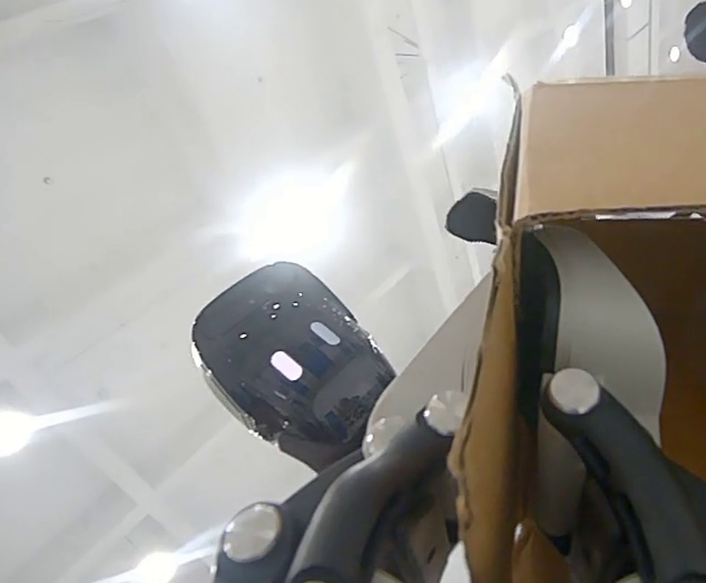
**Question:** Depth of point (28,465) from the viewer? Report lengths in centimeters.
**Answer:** 354.5

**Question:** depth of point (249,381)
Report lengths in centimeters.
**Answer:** 58.1

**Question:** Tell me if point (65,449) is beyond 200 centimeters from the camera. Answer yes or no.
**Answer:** Yes

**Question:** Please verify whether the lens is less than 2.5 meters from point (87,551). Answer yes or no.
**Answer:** No

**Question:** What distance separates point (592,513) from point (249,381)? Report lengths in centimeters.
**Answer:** 51.8

